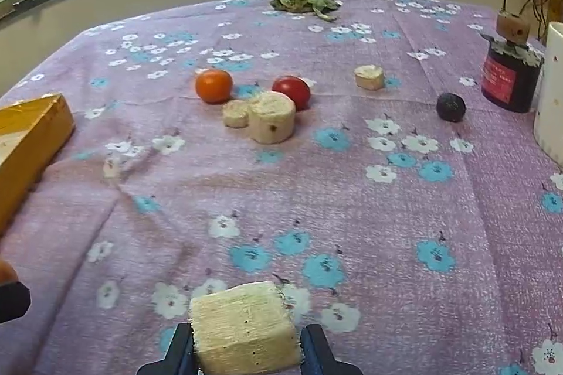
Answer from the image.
1. On which side should I place a label so it stays clear of the flowered purple cloth located at (x=481, y=279), right or left?
(A) left
(B) right
A
2. In a re-render with exponential distance fog, which would show stronger contrast, the pale cane chunk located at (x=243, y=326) or the red tomato located at (x=295, y=88)?
(A) the pale cane chunk
(B) the red tomato
A
